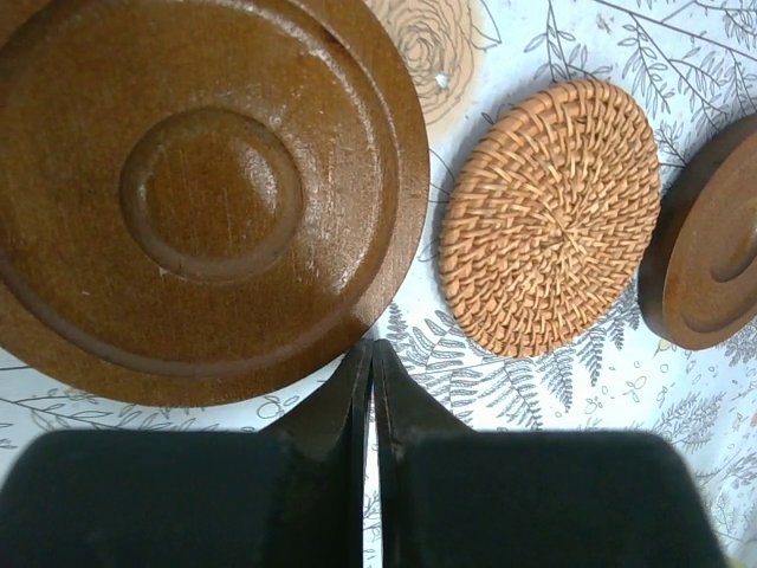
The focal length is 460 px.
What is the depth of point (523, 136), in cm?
13.6
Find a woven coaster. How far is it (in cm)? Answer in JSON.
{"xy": [550, 219], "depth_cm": 15.5}
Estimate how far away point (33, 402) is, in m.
0.113
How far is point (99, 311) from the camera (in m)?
0.104
